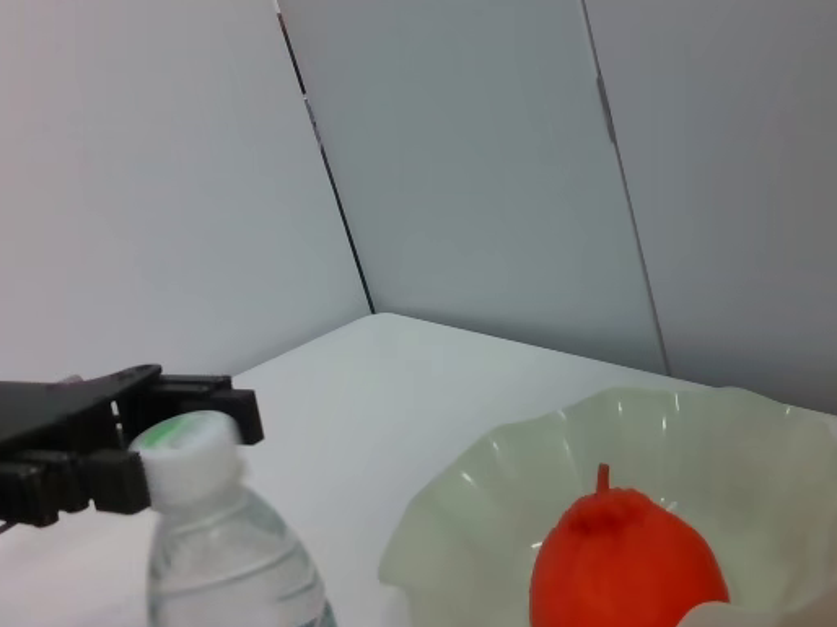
<question>What is the distance between the camera and the fruit plate (inches)? Round it.</question>
<answer>20 in</answer>
<question>How far does the camera sit from the bottle (inches)? Round it.</question>
<answer>13 in</answer>
<question>What is the distance between the camera and the white cap (inches)? Round it.</question>
<answer>13 in</answer>
